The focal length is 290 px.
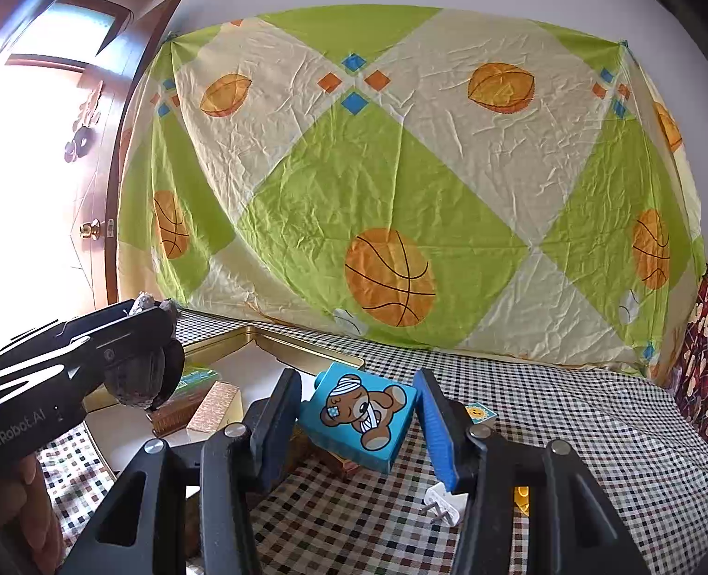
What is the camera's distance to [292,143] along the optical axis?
466 mm

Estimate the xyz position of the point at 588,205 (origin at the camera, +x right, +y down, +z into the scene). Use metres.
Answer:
(0.411, -0.151, 0.361)

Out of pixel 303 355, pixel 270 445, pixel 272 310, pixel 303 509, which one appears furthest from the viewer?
pixel 272 310

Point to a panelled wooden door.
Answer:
(93, 177)

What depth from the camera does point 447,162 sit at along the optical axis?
0.42m

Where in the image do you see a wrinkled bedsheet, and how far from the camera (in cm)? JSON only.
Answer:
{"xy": [399, 191], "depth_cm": 44.0}

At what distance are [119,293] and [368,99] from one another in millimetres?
780

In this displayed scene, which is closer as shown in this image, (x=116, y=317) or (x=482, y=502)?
(x=482, y=502)

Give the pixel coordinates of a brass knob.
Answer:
[91, 228]

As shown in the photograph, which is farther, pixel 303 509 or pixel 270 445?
pixel 303 509

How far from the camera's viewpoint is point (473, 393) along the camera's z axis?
35.1 centimetres

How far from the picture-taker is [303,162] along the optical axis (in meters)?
0.47

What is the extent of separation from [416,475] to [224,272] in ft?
1.71

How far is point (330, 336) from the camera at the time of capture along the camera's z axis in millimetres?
542

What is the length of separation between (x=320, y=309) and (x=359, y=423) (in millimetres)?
436

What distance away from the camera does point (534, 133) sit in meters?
0.37

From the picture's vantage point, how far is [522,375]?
0.40 m

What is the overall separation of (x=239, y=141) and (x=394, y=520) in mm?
628

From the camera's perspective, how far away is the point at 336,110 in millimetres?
441

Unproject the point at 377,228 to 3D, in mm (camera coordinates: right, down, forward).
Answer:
(38, -97, 458)
